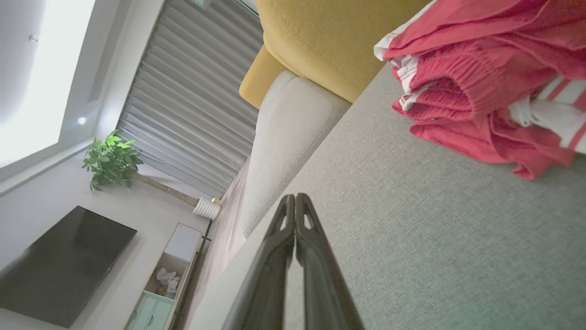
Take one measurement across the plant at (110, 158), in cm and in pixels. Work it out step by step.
Actual size ≈ 68.5 cm
Edges: (103, 140), (120, 185)
Size in pixels = √((120 − 103)² + (185 − 140)²) = 48 px
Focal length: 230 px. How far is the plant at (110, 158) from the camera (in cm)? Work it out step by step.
Distance = focal length × actual size ÷ size in pixels = 230 × 68.5 ÷ 48 = 328.2 cm
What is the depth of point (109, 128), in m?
3.69
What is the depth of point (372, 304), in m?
0.18
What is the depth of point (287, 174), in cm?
67.3
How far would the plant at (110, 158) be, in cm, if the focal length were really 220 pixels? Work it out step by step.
Distance = focal length × actual size ÷ size in pixels = 220 × 68.5 ÷ 48 = 314.0 cm
